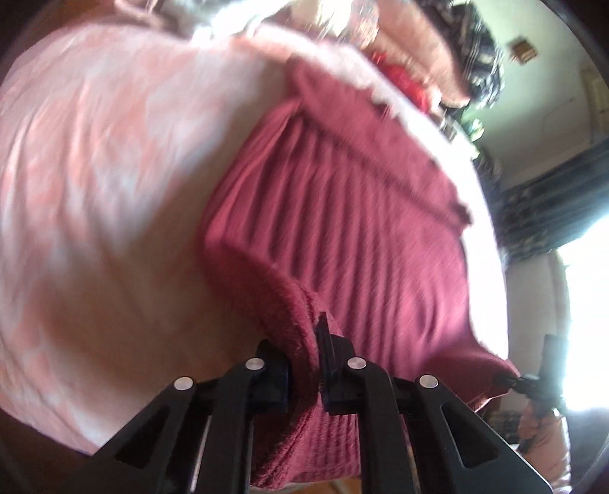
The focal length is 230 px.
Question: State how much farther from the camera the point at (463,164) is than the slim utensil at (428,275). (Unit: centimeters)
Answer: I can't tell, because I don't see any slim utensil.

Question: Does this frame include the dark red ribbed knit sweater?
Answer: yes

